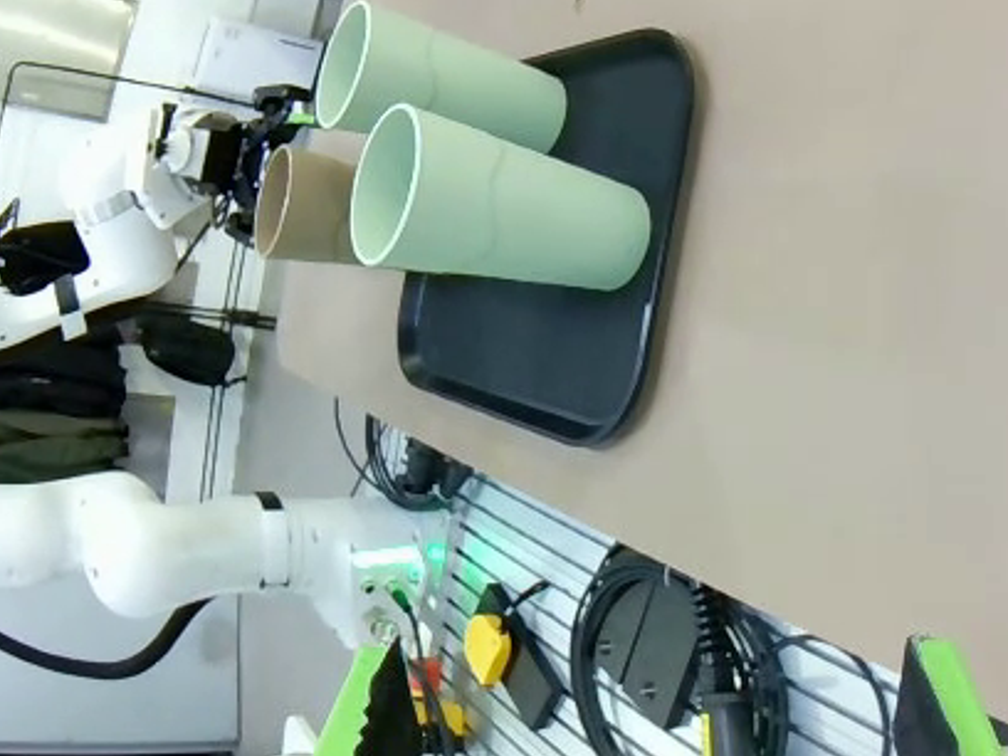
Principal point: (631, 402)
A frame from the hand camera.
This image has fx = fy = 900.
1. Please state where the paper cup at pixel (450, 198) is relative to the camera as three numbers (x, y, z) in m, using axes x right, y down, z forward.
-0.091, -0.104, 0.432
